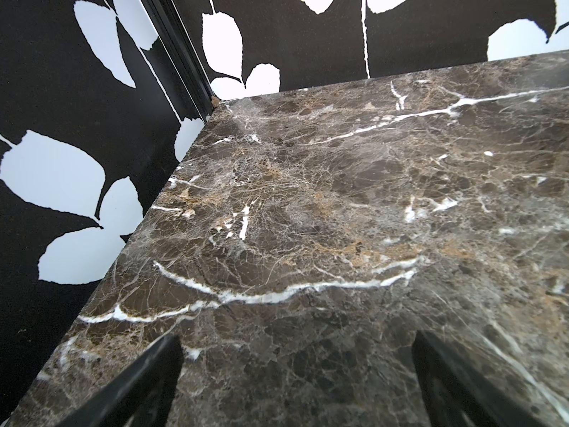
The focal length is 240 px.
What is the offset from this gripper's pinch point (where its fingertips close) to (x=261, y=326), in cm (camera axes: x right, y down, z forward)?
(-2.0, 2.5, 7.3)

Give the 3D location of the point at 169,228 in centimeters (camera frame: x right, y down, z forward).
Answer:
(-11.9, 1.4, 25.4)

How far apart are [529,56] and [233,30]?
0.403 m

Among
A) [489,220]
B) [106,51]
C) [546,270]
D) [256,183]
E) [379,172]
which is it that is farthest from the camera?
[106,51]

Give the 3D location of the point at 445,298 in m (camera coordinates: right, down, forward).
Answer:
(0.103, 0.051, 0.150)

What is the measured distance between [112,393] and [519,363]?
18.2cm

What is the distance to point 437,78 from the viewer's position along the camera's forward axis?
30.1cm

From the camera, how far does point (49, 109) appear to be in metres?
0.248

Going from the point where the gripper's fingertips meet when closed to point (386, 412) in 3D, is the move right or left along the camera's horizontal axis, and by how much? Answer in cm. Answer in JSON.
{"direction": "right", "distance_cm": 5.0}

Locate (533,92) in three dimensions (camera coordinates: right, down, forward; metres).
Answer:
(0.266, -0.121, 0.241)

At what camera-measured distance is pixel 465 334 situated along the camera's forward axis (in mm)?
136

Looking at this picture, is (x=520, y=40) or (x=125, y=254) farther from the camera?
(x=520, y=40)

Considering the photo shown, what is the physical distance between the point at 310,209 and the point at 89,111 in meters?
0.277

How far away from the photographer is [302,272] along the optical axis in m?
0.187

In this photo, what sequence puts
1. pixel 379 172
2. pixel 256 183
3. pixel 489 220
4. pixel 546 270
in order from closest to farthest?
pixel 546 270 < pixel 489 220 < pixel 379 172 < pixel 256 183

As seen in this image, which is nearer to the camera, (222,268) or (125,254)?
(222,268)

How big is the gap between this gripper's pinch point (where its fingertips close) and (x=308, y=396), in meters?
0.067

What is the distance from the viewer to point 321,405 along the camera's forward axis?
0.444ft

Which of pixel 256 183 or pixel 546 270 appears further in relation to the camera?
pixel 256 183

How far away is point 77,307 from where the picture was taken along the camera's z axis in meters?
0.273

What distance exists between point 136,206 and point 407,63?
0.442 m

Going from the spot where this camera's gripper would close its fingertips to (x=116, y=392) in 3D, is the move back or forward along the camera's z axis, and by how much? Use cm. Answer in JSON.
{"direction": "back", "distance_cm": 2.8}

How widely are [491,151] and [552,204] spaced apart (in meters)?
0.063

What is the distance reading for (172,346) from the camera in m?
0.093

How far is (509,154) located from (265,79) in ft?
1.169

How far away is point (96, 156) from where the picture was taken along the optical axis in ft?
0.950

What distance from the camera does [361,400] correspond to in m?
0.132
